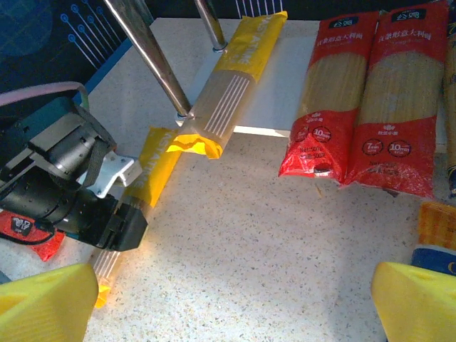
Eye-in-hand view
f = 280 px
Q: Does the yellow pack at pixel (157,162) show up to the left of the hand in the frame? Yes or no?
A: Yes.
Q: left or right: gripper position relative to the red spaghetti pack at pixel (322,130) in the image?
A: left
Q: Answer farther or closer: relative to the camera, which way must the yellow pack at pixel (157,162) move to reach the red spaghetti pack at pixel (322,130)?
A: closer
